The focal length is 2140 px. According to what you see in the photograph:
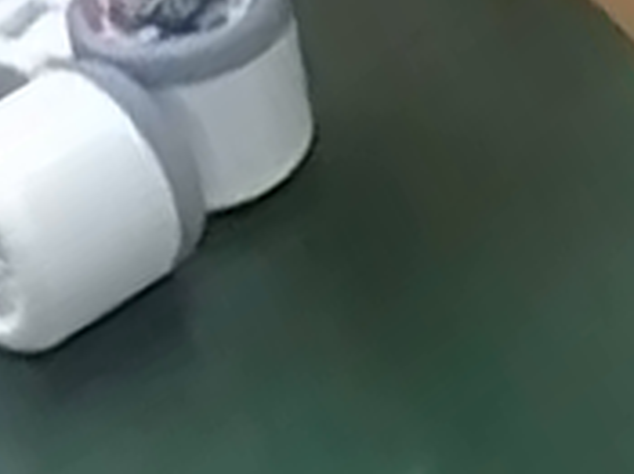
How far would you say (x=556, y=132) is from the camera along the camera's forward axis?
1.926 feet

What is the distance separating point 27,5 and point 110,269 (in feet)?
0.336

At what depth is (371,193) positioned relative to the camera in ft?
1.898

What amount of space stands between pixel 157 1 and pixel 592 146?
0.123 meters

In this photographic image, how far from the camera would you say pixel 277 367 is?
528mm

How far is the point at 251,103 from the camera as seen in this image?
55.0cm

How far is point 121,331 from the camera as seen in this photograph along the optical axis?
532mm

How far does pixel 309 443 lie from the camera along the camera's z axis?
51.2 centimetres

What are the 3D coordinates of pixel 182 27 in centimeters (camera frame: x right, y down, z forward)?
(-3.4, -5.4, 54.6)

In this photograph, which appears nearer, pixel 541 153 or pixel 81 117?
pixel 81 117

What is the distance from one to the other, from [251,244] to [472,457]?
84 mm

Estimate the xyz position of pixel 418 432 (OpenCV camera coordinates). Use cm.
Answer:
(2.4, 4.7, 51.7)

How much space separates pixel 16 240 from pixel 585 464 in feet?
0.475

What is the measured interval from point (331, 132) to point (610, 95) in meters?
0.076

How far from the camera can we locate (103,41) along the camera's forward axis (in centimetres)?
54.4

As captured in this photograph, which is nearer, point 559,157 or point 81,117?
point 81,117

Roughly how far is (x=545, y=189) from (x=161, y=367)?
4.63 inches

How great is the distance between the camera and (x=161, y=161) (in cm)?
52.1

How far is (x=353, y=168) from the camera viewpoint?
1.918 feet

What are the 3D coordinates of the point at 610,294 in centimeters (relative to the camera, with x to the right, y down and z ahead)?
(7.4, 1.5, 54.5)
